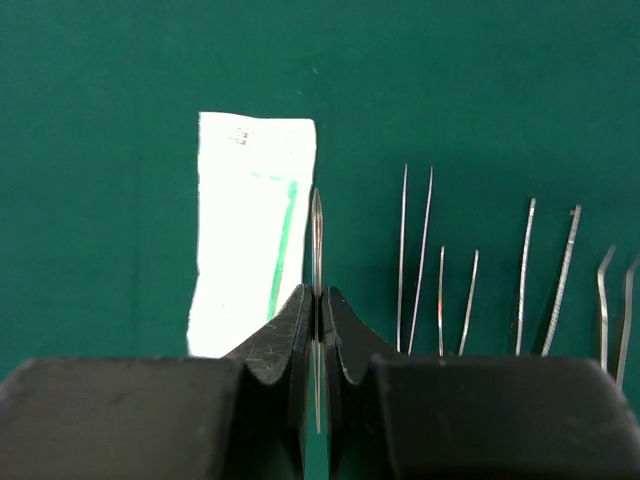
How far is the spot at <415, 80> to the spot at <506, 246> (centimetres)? Approx. 9 cm
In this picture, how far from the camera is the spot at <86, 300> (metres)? Approx. 0.22 m
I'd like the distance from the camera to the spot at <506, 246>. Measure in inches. Approx. 7 in
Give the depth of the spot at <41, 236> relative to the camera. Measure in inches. Approx. 8 in
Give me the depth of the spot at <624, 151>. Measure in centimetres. Approx. 18 cm
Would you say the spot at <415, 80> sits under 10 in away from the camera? Yes
